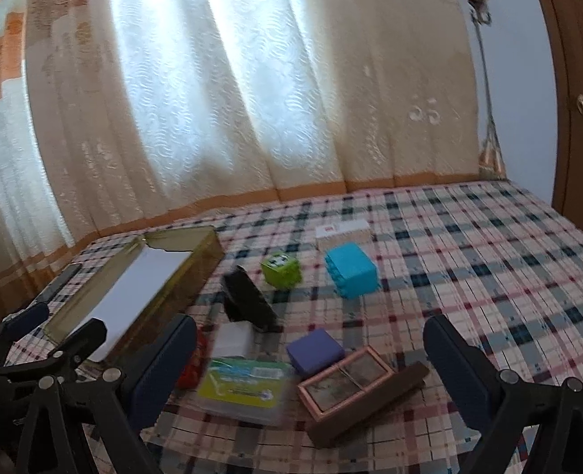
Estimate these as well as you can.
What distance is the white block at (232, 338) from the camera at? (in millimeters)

252

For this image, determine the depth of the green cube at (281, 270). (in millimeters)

323

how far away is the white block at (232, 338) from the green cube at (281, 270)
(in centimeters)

10.4

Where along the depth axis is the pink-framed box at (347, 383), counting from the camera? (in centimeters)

18.8

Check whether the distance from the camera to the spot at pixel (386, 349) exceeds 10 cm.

Yes

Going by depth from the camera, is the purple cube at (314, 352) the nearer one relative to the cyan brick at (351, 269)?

Yes

